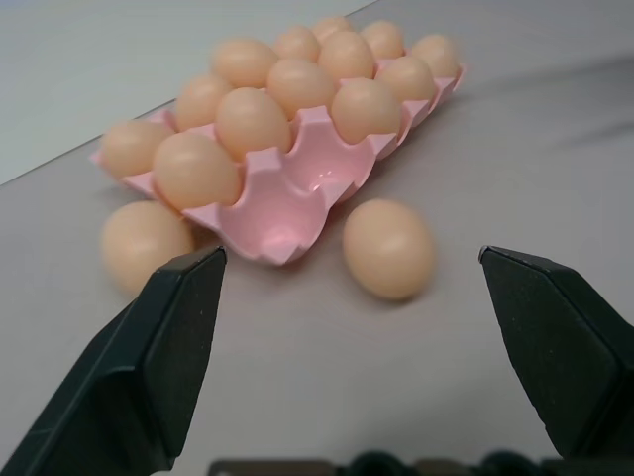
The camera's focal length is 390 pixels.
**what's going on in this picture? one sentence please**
a gripper's dark jaws are open over a grey surface with a pink tray partly filled with light brown eggs and two more eggs lying outside it.

**The surface at x=124, y=251 is how far from the carton near x=288, y=203? Reply in plain English.**
It comes to 78 millimeters.

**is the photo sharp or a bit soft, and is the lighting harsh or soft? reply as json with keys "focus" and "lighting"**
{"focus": "a bit soft", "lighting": "soft"}

**From where the camera is, is the surface at x=518, y=353 the more distant one compared to the surface at x=241, y=152? True or false?**
false

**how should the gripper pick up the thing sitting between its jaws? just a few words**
gently, with a light squeeze

**Guess how far the carton near x=288, y=203 is from the lens. Reply in plain English.**
Looks like 196 millimeters.

